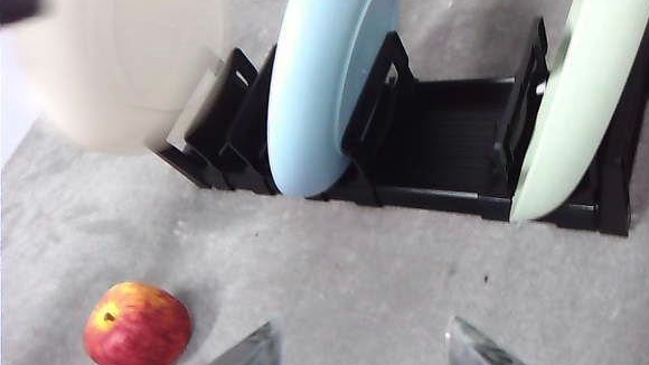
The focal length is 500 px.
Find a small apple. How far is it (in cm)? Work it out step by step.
Pixel: (138, 327)
Endpoints: (92, 308), (183, 353)
Apparent size = sqrt((183 - 92)^2 + (353 - 308)^2) = 102 px
Actual size ≈ 7.9 cm
Distance = focal length * actual size / apparent size = 500 * 7.9 / 102 = 38.7 cm
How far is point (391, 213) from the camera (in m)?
0.398
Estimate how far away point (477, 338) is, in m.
0.118
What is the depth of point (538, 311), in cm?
31.2
